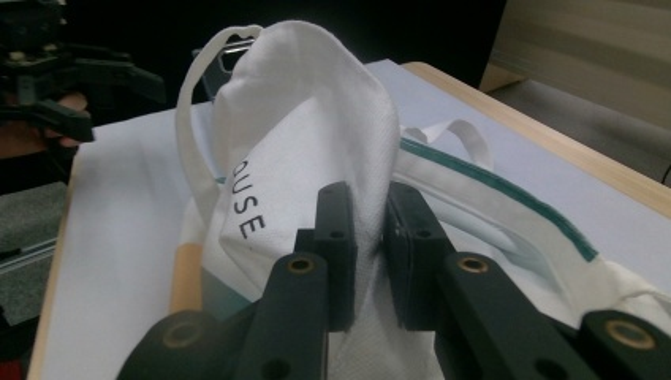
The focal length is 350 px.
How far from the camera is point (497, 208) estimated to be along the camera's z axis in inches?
7.93

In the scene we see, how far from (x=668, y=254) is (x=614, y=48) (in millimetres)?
1200

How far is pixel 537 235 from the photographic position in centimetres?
19.8

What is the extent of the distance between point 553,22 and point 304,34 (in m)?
1.487

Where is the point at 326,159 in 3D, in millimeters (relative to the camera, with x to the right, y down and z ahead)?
(-3, -12, 135)

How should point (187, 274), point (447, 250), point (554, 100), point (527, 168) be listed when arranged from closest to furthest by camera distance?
point (447, 250), point (187, 274), point (527, 168), point (554, 100)

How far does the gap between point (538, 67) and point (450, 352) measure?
5.273ft

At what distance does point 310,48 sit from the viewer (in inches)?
5.75

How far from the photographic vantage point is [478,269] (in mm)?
68

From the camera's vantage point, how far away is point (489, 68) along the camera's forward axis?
162.7 centimetres

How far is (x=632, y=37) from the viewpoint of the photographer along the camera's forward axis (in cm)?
108.4

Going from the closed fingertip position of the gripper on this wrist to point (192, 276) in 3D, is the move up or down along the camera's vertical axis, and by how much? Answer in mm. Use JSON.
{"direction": "down", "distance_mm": 58}

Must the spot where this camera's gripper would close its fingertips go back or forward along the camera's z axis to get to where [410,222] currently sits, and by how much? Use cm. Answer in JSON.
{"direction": "back", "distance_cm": 3.0}

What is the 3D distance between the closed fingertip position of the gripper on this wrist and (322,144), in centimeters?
4.0

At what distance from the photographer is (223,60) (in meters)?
0.513

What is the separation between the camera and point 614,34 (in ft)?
3.665

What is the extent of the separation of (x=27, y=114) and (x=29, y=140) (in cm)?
10.3

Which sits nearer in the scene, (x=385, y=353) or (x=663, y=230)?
(x=385, y=353)

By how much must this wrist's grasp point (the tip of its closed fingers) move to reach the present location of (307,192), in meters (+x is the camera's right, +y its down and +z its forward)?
(-0.019, -0.005, 0.018)

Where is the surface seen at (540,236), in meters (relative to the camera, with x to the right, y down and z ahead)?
(0.119, 0.027, 0.198)

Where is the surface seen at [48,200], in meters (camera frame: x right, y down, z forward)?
(-1.198, 0.045, 1.425)

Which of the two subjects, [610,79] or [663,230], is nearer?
[663,230]

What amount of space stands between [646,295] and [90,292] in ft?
1.312

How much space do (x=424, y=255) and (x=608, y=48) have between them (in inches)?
58.38

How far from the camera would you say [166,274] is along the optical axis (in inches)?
11.42

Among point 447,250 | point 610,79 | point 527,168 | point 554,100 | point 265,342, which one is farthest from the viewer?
point 554,100
